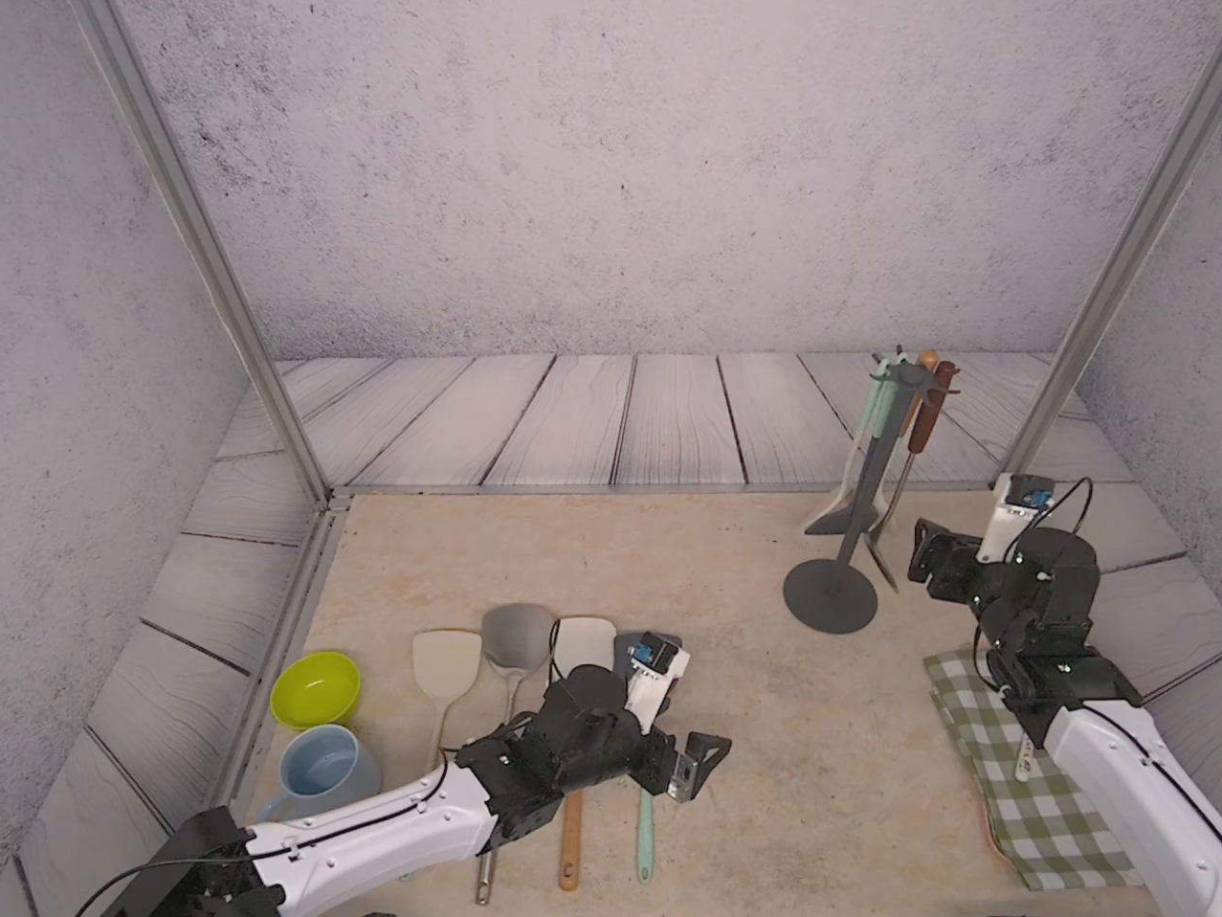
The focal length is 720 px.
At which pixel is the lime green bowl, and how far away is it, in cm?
(316, 688), 97.8 cm
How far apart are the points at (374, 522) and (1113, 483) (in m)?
1.113
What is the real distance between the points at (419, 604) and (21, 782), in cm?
51.2
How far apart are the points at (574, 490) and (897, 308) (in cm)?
57.8
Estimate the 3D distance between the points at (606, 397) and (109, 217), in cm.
64.7
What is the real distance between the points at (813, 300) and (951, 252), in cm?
18.3
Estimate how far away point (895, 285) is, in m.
0.998
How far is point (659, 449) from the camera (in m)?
1.213
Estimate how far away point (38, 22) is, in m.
0.683
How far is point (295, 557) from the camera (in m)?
1.207
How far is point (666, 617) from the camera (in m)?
1.069
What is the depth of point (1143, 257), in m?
0.928
